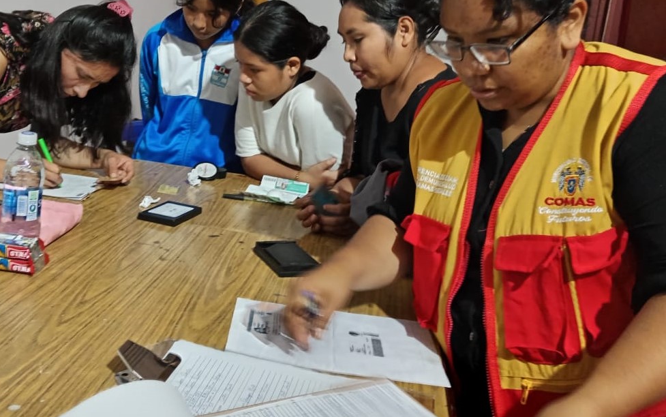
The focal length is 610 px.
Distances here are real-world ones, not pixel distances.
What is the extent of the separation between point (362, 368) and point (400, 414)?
13cm

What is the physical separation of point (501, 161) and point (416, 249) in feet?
0.67

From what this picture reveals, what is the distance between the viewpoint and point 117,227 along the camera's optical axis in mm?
1366

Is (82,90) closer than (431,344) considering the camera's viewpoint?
No

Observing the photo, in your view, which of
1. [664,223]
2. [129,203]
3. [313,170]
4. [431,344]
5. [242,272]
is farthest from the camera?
[313,170]

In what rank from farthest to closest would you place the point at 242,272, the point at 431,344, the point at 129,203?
the point at 129,203 > the point at 242,272 > the point at 431,344

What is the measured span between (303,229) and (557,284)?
73cm

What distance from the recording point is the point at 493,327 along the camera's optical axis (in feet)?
3.09

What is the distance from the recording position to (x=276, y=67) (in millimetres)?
1993

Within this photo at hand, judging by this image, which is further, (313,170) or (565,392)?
(313,170)

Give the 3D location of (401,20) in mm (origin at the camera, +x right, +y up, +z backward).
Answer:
(191, 531, -1712)

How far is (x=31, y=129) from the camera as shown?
1853mm

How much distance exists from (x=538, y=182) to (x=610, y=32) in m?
2.94

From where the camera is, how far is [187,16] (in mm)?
2221

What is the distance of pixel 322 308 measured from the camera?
966mm

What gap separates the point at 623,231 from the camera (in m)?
0.87

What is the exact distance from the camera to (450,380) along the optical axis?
0.98m

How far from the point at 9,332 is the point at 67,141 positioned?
46.3 inches

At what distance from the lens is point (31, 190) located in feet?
3.79

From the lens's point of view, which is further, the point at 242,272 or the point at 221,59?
the point at 221,59

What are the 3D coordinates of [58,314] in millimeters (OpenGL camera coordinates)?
(-433, -168, -941)

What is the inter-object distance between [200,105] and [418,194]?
4.86 feet

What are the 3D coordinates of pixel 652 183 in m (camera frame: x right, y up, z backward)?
(0.40, 0.03, -0.80)
